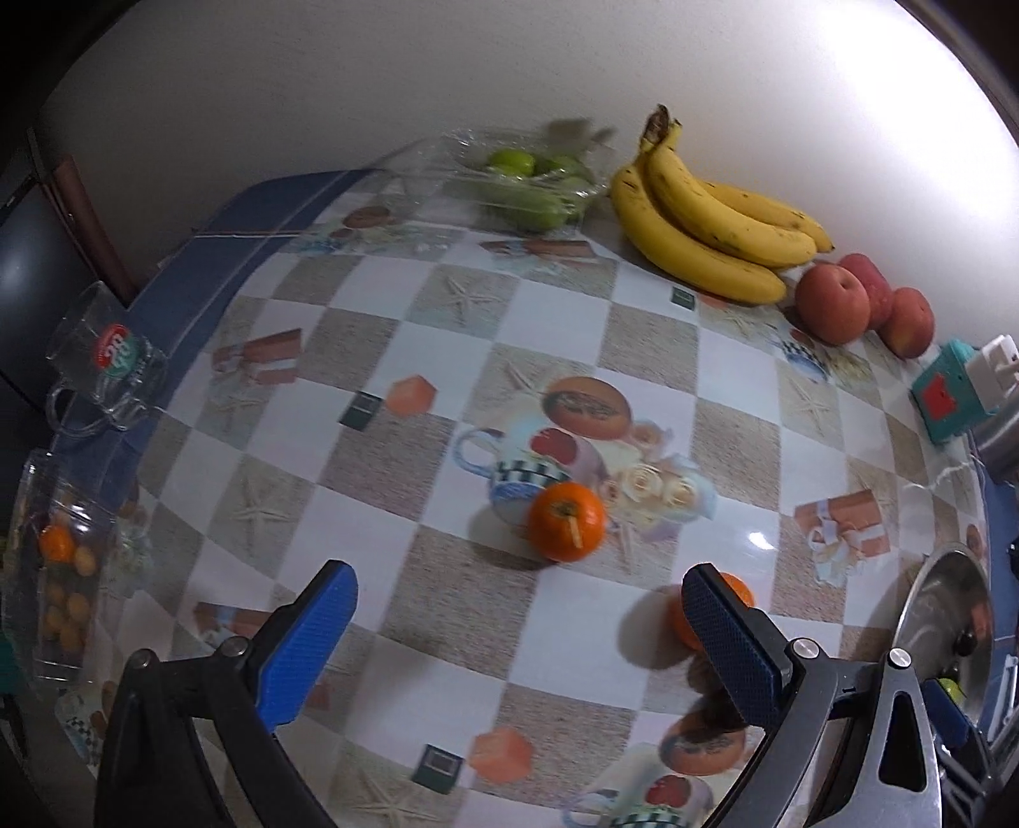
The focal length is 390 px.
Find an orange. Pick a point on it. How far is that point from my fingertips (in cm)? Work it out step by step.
Where the fingertips would meet: at (515, 550), depth ≈ 13.1 cm
Orange: at (567, 513), depth ≈ 16.5 cm
Forward = object depth − fingertip depth = 16.5 − 13.1 = 3.4 cm
Right of the fingertips ≈ 2.2 cm
Down from the fingertips ≈ -0.7 cm
Straight-line distance = √(forward² + right² + down²) = √(3.4² + 2.2² + (-0.7)²) = 4.1 cm
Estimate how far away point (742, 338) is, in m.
0.249
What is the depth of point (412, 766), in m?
0.137
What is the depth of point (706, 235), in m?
0.243
